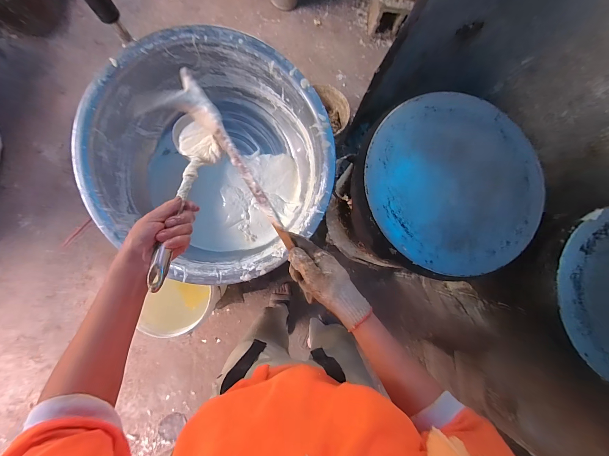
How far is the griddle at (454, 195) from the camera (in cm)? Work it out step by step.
Edges: (454, 92), (454, 277)
Physical size ≈ 39.4 cm
Apparent size = 277 - 92 = 185 px
Focal length ≈ 260 px
Distance = focal length · physical size / apparent size = 260 · 39.4 / 185 = 55.4 cm
